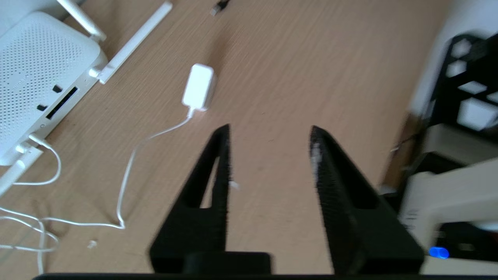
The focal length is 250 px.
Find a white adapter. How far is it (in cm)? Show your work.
Location: (199, 88)
Edges: (193, 108), (206, 65)
Apparent size = √((206 - 193)² + (108 - 65)²) = 45 px
True size ≈ 6.4 cm
Distance = focal length × true size / apparent size = 250 × 6.4 / 45 = 35.6 cm
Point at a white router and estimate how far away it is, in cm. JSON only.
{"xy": [54, 64], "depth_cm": 38.0}
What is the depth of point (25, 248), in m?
0.331
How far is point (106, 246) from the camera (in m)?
0.338
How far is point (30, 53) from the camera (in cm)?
37.8
